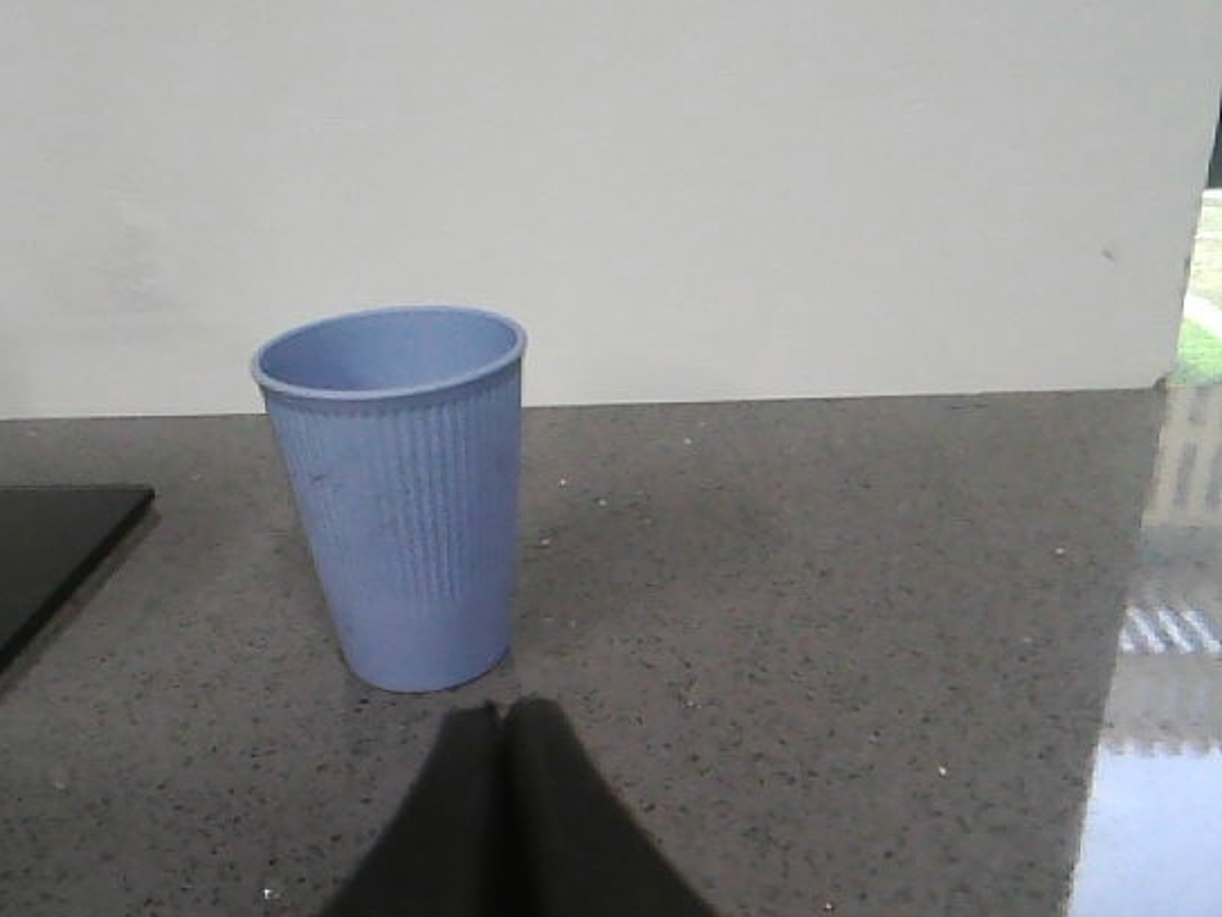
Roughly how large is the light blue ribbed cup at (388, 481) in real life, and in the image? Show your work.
Real span: about 12.6 cm
Opposite edges: (388, 309), (388, 688)
Span in pixels = 688 - 309 = 379 px
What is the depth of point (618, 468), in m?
0.496
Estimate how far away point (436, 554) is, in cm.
32.1
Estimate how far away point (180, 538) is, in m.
0.469
